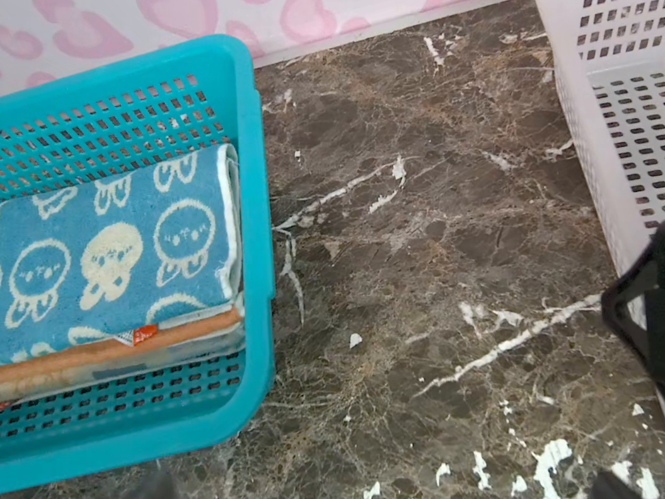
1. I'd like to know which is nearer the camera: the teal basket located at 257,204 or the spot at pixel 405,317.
The teal basket located at 257,204, it seems.
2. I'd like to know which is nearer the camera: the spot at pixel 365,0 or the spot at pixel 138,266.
The spot at pixel 138,266, it seems.
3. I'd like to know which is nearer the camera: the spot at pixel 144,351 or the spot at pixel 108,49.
The spot at pixel 144,351, it seems.
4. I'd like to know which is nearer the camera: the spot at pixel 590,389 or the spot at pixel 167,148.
The spot at pixel 590,389, it seems.
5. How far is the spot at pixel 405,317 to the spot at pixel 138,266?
roughly 8 in
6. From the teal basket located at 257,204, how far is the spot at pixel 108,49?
Best guess: 13 in.
